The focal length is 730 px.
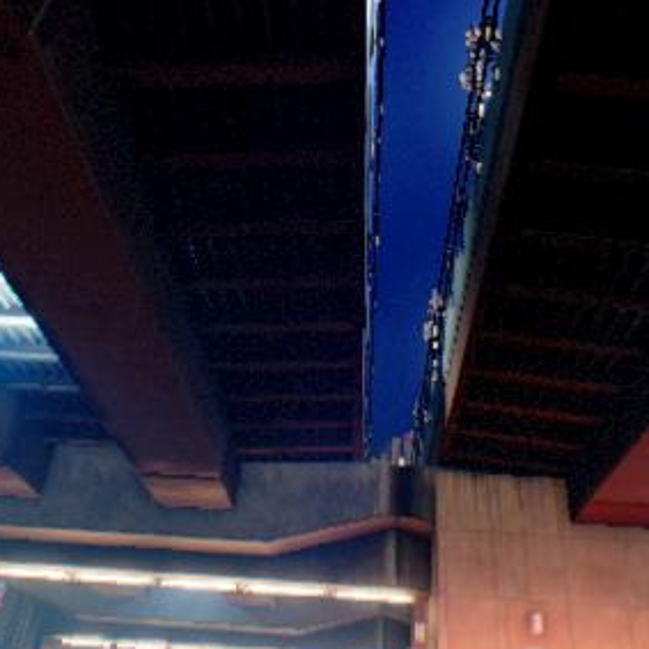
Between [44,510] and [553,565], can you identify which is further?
[44,510]

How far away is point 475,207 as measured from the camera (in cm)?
1421

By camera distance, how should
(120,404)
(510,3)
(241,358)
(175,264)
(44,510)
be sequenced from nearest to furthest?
(510,3)
(175,264)
(120,404)
(241,358)
(44,510)

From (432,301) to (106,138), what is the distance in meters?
26.4

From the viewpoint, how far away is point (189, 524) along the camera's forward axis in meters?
21.7

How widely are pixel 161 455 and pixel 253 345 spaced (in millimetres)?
3760

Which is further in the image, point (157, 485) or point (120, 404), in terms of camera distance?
point (157, 485)

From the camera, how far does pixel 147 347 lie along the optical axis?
13.6 m

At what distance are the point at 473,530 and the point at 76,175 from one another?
50.5 ft

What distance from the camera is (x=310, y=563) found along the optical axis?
74.0ft

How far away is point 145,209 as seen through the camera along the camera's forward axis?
1160 cm

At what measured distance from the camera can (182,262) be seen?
1394 cm

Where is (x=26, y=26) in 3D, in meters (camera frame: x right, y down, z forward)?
(-3.08, -3.07, 7.18)

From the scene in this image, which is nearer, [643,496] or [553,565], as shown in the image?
[643,496]

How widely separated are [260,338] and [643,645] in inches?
474

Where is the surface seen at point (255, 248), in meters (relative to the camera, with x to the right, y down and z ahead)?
(-1.25, -1.46, 13.43)

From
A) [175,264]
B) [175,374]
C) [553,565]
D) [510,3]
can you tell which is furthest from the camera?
[553,565]

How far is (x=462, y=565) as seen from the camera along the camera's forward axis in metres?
20.6

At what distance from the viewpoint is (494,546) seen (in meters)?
20.7

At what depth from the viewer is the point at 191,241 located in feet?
43.3

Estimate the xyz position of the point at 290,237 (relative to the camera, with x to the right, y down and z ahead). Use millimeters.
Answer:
(-618, -1637, 13144)

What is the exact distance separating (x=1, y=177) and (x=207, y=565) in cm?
1561

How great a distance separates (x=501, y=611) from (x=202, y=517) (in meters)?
8.10
